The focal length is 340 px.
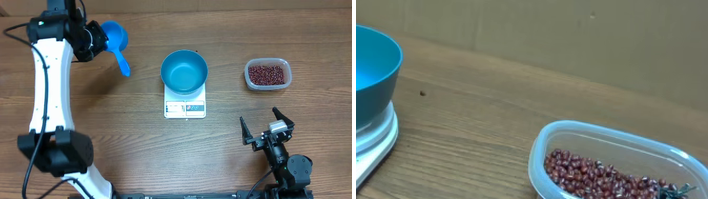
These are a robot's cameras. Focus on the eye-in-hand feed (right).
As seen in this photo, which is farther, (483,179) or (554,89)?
(554,89)

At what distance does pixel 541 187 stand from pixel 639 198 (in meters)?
0.107

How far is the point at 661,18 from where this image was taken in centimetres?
56.6

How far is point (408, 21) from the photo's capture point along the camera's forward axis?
2.059ft

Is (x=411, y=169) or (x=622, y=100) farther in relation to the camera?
(x=622, y=100)

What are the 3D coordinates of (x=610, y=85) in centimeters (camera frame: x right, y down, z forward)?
(13.6, -2.5, 62.5)

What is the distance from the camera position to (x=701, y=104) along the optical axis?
62.0cm

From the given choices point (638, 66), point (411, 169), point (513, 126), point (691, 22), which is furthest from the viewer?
point (638, 66)

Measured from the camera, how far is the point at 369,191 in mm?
304

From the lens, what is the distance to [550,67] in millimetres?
629

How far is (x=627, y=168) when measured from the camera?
35.7cm

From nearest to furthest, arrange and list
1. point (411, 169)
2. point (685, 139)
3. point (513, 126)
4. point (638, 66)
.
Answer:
point (411, 169) → point (513, 126) → point (685, 139) → point (638, 66)

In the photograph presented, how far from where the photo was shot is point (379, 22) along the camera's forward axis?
63.7cm

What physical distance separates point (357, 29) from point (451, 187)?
20.9cm

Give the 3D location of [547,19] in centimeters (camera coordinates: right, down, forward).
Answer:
(2.6, -13.8, 59.0)

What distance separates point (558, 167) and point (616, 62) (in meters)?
0.334

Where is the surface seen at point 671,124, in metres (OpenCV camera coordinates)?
(0.207, 0.037, 0.546)

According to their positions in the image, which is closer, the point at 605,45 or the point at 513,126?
the point at 513,126

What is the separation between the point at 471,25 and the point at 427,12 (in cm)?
8.9

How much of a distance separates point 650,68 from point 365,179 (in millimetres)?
479

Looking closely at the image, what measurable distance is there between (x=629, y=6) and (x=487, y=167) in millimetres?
358

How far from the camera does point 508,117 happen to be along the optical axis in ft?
1.525

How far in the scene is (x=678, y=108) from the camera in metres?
0.599
